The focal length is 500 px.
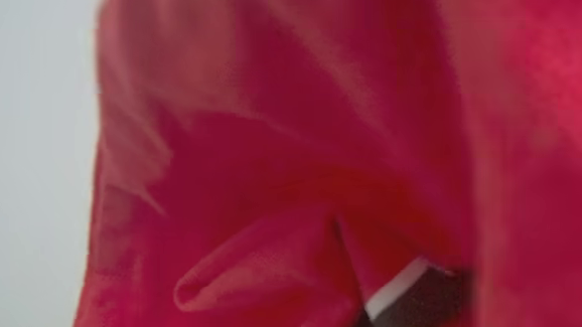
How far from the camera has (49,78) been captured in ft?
1.50

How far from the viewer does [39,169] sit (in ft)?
1.54

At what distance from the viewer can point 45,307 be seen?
0.50m

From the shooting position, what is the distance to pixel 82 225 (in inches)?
19.23

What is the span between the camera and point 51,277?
494 mm

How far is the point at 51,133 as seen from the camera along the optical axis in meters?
0.47
